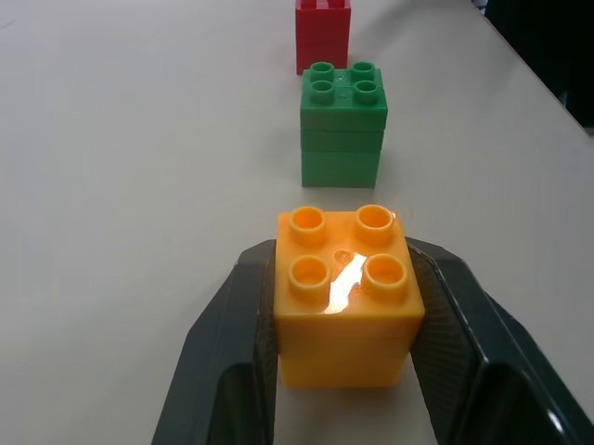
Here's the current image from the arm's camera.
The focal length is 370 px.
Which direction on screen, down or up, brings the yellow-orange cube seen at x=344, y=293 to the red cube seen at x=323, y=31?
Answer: up
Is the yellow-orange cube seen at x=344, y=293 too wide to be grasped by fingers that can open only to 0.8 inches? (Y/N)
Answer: Y
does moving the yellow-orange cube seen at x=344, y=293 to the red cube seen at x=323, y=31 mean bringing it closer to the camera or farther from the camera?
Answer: farther
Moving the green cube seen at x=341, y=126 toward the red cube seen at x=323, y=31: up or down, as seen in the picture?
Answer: up
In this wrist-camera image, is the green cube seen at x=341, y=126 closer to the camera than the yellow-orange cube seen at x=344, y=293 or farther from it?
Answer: farther
